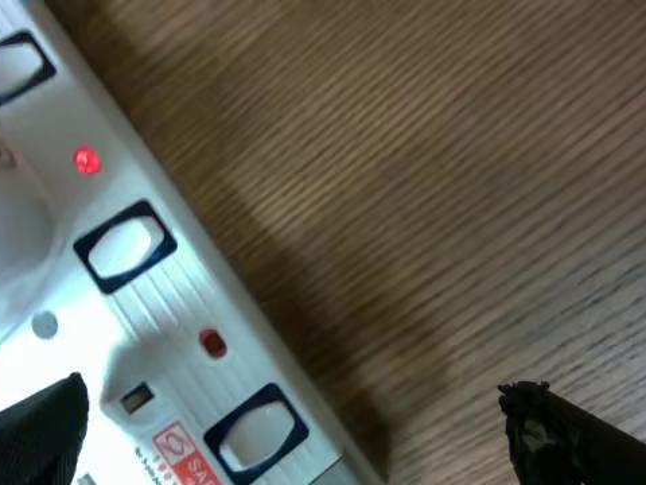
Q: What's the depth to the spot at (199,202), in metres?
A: 0.123 m
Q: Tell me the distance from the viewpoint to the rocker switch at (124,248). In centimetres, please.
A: 10.3 cm
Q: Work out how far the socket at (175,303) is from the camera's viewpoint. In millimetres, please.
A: 103 mm
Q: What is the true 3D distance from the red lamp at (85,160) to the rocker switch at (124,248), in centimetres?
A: 2.4 cm
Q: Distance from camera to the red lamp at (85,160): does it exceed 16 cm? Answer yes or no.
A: No
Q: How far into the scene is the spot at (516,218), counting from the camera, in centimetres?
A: 11.5 cm
